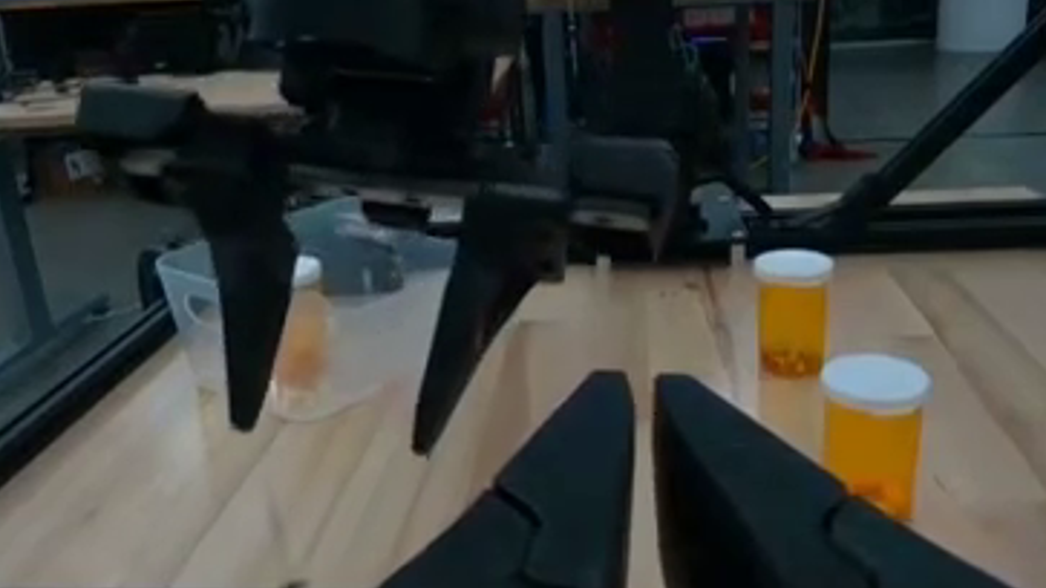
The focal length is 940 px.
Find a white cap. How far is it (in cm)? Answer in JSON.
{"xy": [868, 381], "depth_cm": 40.5}
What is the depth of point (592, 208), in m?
0.277
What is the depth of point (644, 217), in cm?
27.8
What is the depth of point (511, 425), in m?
0.522
